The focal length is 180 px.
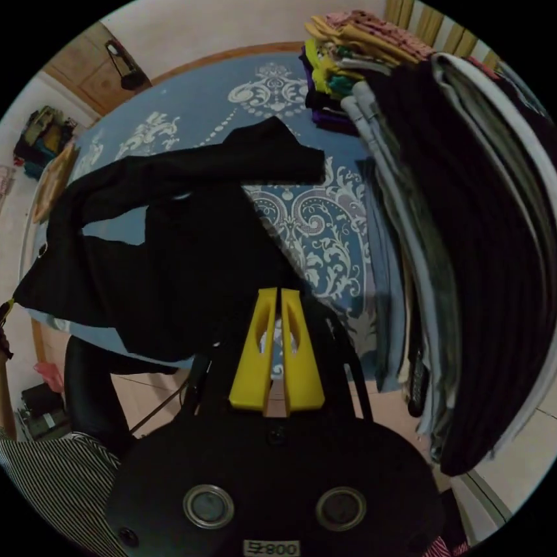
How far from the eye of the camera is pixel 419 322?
16.6 cm

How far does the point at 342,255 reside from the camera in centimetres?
28.5

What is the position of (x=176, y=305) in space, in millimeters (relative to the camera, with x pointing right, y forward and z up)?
(-177, 284, -43)

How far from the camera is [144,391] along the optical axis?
2.913ft

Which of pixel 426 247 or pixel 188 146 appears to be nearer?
pixel 426 247

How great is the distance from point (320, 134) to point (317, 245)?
0.25m

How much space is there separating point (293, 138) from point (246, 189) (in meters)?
0.14

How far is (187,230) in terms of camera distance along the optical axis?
11.97 inches

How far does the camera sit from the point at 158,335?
0.28 meters

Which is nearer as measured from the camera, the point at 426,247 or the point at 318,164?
the point at 426,247

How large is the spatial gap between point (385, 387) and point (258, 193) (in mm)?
380

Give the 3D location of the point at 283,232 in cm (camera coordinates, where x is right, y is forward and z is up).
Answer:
(0.9, 29.7, 7.7)

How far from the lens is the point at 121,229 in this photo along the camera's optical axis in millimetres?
335

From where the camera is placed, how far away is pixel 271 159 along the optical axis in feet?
0.98

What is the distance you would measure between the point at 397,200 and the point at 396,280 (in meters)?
0.11

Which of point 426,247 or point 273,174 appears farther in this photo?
point 273,174

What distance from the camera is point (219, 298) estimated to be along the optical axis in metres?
0.28

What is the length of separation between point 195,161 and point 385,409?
4.193 ft

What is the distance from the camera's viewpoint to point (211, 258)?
292mm

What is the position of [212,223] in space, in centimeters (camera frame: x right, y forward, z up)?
(-11.4, 29.9, 9.8)

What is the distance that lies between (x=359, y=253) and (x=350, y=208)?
8.1 cm
